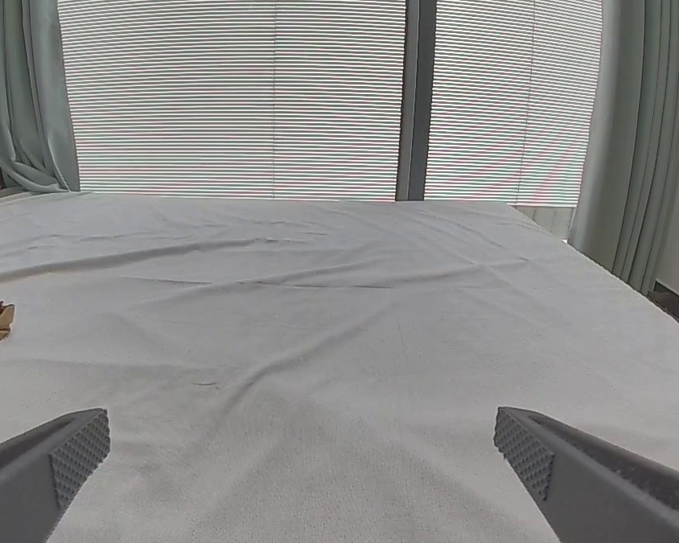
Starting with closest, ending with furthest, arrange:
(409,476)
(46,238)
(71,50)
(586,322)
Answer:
1. (409,476)
2. (586,322)
3. (46,238)
4. (71,50)

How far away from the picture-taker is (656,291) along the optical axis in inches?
63.14

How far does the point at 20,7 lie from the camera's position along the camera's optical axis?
102.6 centimetres

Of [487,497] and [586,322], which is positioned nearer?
[487,497]

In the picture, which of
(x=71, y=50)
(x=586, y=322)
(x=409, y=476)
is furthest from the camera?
(x=71, y=50)

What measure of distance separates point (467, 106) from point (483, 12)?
0.349m

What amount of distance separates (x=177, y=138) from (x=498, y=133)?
3.963 feet

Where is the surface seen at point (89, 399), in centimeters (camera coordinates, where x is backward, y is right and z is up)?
(-48.9, -32.2, -17.8)

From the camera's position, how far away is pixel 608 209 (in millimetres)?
1452

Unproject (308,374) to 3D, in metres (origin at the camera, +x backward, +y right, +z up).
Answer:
(-0.584, -0.042, -0.145)

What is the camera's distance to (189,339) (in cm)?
63.4

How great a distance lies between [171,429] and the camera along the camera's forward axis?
467 mm

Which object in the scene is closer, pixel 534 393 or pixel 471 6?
pixel 534 393

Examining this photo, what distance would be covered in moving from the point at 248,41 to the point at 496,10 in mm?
915

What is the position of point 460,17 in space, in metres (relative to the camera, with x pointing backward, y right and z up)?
(-1.278, 0.447, 0.876)

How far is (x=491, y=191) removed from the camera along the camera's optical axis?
5.059 ft

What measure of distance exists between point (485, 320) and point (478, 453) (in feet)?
1.050

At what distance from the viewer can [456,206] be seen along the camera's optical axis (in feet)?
4.675

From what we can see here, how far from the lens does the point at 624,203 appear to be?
4.728 ft

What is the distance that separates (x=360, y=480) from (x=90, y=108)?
1559 mm

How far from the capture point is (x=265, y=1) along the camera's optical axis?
4.163 feet

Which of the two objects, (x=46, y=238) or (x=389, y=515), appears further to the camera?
(x=46, y=238)

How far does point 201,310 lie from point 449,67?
1.193 metres
